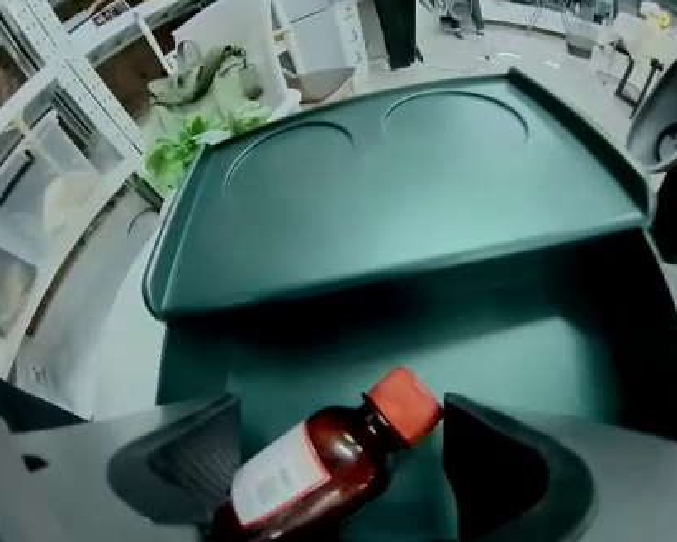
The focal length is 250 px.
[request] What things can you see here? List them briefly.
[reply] Bottle, green container, gripper fingers, bag, green leaves, chair, metal shelving
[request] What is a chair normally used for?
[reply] Sitting on
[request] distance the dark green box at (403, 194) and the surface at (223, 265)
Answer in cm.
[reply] 8.7 centimetres
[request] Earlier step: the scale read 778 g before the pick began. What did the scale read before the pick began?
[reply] The scale read 778 g.
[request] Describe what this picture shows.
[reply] A gripper's two fingers are around a brown bottle with a red cap, above a dark green container in a cluttered room.
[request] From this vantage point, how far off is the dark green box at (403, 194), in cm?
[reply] 10.4 centimetres
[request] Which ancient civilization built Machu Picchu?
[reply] The Inca
